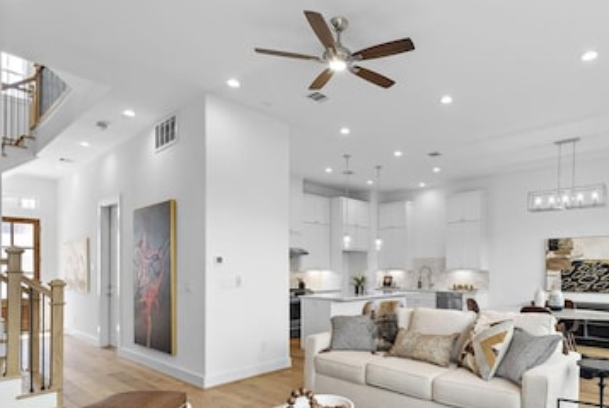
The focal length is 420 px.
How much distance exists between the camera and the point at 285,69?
4040 mm

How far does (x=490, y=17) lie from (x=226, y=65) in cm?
228

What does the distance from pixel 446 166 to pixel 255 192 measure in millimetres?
3766

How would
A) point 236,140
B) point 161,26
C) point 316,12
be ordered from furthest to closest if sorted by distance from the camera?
point 236,140
point 161,26
point 316,12

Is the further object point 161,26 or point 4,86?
point 4,86

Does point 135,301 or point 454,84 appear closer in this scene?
point 454,84

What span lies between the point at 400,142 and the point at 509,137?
1.51 meters

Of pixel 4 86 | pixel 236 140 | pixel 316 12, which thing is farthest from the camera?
pixel 4 86

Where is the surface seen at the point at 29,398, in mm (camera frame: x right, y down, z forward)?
(-2284, 1698, 3839)

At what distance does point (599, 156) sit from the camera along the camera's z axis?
19.6 feet

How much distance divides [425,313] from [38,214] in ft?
27.0

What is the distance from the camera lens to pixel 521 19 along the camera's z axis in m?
2.99

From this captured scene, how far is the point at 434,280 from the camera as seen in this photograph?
8277 millimetres

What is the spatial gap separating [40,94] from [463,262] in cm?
731

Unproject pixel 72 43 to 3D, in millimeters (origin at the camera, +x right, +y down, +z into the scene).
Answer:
(-1793, -1235, 4024)

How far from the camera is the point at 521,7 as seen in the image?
2863 mm

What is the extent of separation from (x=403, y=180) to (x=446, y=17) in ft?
17.6

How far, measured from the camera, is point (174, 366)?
15.7ft

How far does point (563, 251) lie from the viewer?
20.6 ft

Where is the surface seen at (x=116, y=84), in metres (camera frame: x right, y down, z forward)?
(-1.75, -1.11, 4.74)

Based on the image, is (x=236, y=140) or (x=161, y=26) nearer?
(x=161, y=26)

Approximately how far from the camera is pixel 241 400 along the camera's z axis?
386 centimetres

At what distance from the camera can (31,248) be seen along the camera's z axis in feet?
29.2
